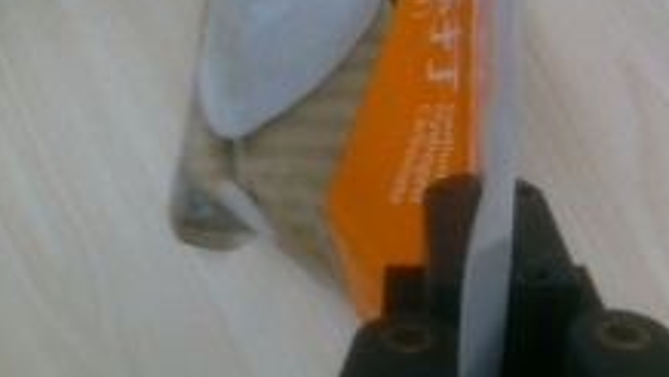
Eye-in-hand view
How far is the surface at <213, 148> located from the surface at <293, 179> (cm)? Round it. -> 3cm
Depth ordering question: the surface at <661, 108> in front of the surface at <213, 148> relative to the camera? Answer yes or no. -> yes
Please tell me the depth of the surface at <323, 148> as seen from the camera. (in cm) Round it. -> 21cm
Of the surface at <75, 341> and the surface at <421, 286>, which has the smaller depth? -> the surface at <421, 286>
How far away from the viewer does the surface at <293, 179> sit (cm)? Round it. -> 22cm
